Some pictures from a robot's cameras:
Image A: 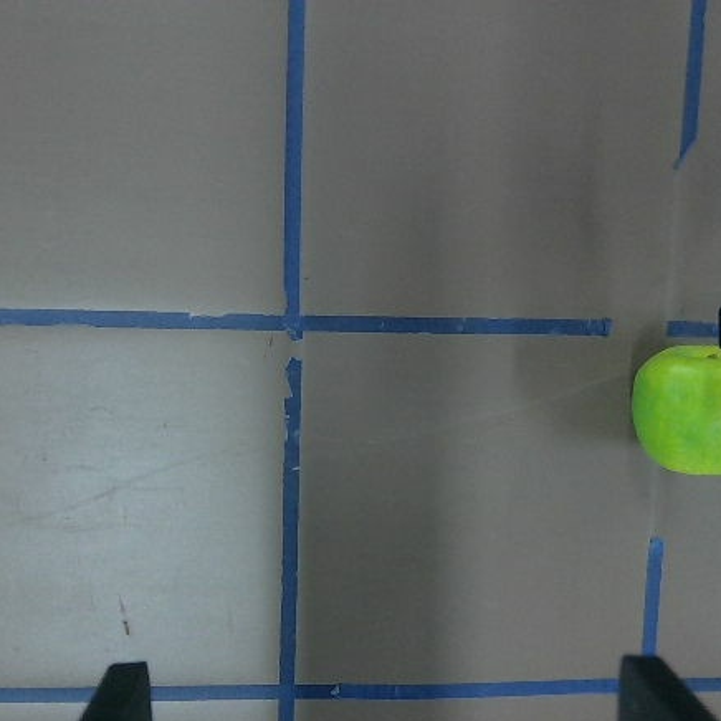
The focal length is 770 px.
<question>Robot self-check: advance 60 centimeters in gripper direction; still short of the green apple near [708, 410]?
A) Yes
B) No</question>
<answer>B) No</answer>
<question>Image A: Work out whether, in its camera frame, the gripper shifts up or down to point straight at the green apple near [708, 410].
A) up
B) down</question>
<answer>A) up</answer>
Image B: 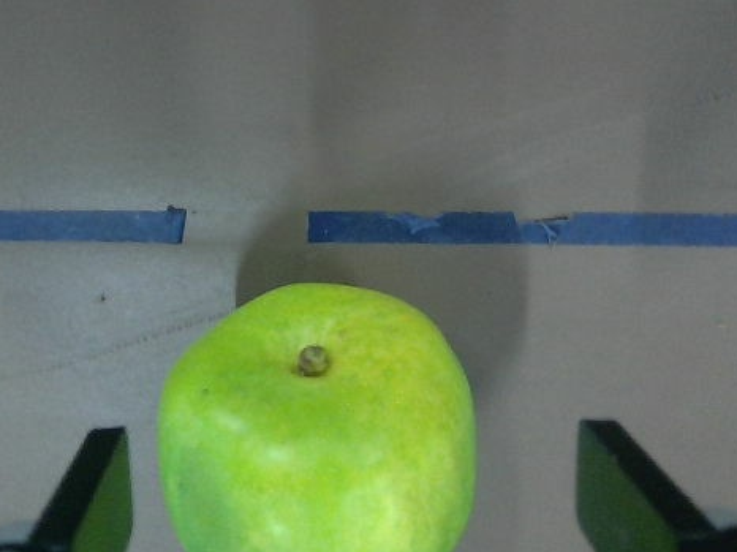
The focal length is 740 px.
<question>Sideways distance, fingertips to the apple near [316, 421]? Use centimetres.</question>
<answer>Left by 0.7 centimeters</answer>
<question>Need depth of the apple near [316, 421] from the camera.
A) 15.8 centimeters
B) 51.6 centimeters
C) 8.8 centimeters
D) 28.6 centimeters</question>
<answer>A) 15.8 centimeters</answer>
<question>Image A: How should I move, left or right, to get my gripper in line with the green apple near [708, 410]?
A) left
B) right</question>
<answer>B) right</answer>
